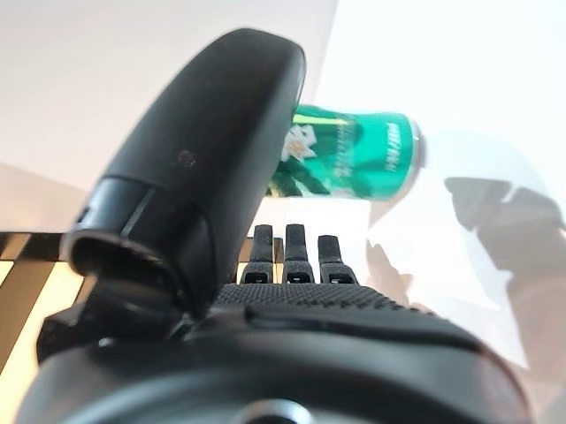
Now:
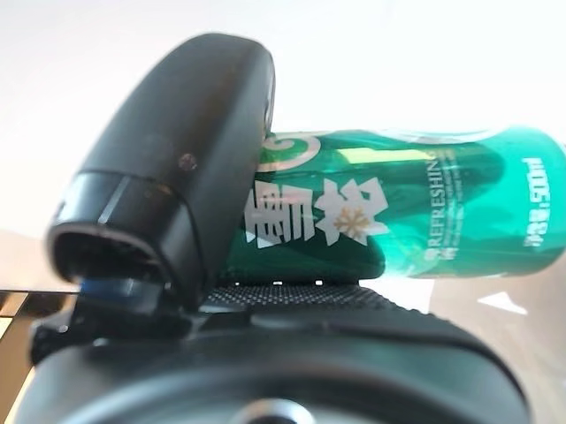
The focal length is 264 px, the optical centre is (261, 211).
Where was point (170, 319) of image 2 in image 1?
on the gripper
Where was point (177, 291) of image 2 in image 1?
on the gripper
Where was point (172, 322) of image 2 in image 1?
on the gripper
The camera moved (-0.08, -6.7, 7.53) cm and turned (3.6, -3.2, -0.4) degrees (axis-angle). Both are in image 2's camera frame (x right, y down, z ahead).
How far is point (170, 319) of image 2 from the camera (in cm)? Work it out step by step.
Match in image 1: it moves with the camera, so can't triangulate
Estimated depth ≈ 5.3 cm
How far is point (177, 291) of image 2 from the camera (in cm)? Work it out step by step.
Match in image 1: it moves with the camera, so can't triangulate
Estimated depth ≈ 5.3 cm
